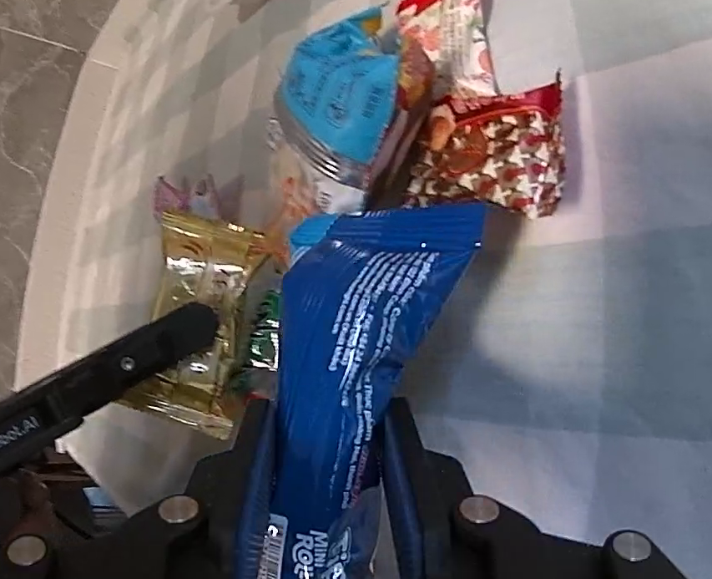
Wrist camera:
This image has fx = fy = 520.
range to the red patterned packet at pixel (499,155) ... 138 mm.
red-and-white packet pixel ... (457,30)
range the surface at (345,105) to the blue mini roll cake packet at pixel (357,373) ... 88 mm.
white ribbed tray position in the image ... Not in this picture.
